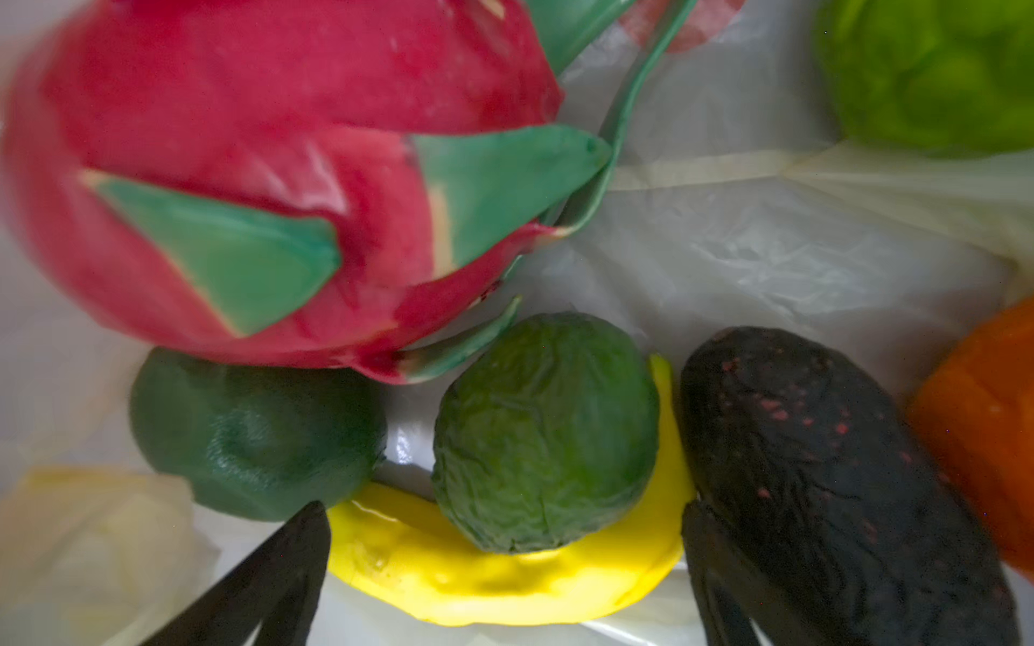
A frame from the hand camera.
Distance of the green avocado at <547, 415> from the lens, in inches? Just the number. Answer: 3.6
